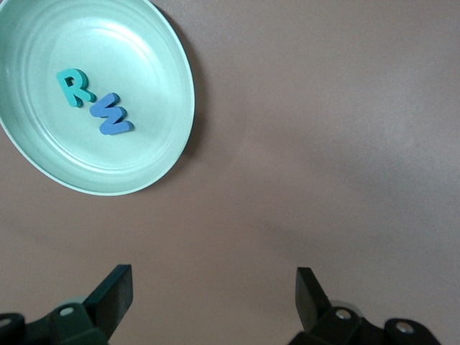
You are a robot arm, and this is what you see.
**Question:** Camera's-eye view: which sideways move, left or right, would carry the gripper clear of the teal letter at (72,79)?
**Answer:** right

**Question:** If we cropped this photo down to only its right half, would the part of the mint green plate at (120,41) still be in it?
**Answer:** no

